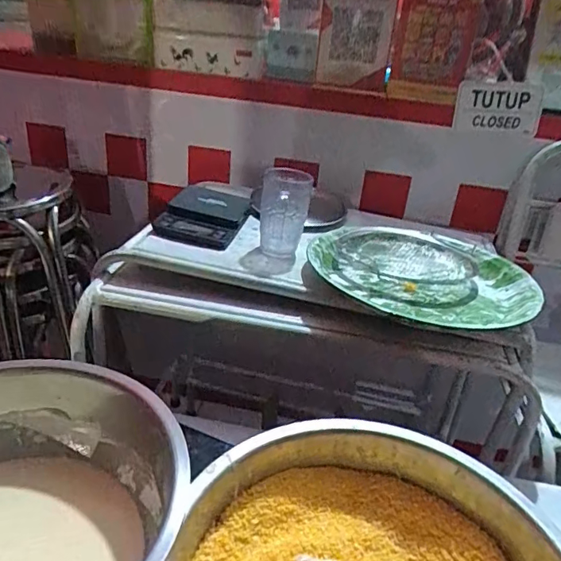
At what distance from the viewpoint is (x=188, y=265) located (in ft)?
2.51

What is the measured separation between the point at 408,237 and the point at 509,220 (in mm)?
260

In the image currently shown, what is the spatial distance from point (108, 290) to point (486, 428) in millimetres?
576

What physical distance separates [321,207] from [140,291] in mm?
500

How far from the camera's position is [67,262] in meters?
1.04

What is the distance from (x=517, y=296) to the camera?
2.448 feet

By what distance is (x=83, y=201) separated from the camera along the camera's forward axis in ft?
4.19

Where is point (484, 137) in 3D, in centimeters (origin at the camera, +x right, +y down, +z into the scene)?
(40.1, -28.2, 98.9)

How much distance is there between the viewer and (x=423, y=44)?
3.197 feet

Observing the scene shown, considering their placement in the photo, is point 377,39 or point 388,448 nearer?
point 388,448

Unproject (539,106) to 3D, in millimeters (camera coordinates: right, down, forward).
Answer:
(485, -325, 942)

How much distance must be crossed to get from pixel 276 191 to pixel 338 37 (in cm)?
44.1

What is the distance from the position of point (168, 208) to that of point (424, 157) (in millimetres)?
539

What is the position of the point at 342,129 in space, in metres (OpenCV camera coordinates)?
(0.132, -0.321, 1.067)

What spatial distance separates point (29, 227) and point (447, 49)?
2.832 ft

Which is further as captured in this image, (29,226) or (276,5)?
(276,5)

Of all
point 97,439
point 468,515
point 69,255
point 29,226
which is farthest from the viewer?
point 69,255

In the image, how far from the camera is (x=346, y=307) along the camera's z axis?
68.6cm

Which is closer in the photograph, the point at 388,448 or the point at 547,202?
the point at 388,448

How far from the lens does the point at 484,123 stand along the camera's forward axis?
974 mm

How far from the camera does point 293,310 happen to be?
2.345ft

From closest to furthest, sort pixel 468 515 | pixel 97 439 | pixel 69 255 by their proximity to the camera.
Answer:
1. pixel 468 515
2. pixel 97 439
3. pixel 69 255

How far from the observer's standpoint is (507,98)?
3.092ft
